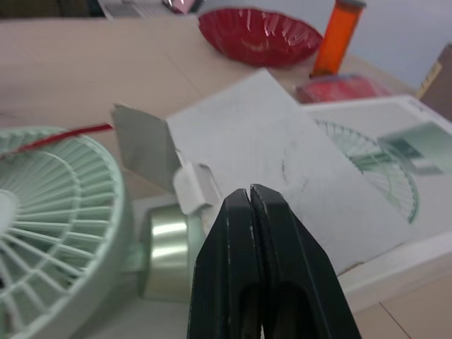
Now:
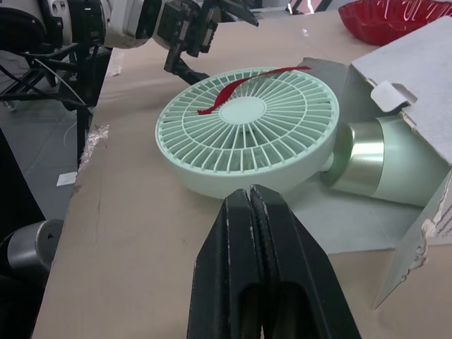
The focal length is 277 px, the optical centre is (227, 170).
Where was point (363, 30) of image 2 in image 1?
[221, 46]
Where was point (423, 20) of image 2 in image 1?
[282, 37]
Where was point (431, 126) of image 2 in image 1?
hidden
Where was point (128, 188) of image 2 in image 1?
out of view
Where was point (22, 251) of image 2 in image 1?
out of view
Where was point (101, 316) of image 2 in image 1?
out of view
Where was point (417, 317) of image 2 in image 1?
out of view
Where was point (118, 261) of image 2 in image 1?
out of view
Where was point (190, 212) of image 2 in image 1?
out of view
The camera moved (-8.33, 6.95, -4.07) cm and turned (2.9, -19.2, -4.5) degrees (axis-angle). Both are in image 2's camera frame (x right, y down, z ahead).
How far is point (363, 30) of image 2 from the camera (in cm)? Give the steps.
Match in image 1: (221, 46)
Lens distortion: small
Without the rotation = (221, 46) rotated by (-2.9, 19.2, 4.5) degrees = (326, 60)
Disparity in x = 326 - 363 = -37 px
Pixels from centre = 326 - 227 = 99 px
Depth = (focal length · move right - pixels from centre · move ahead) / disparity = (277 · (-8.33) - 99 · (-4.07)) / (-37) = (-2307.41 - (-402.93)) / (-37) = -1904.48 / (-37) = 51.5 cm
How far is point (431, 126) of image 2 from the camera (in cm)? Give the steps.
Match in image 1: hidden, so can't triangulate
Estimated depth ≈ 16.4 cm
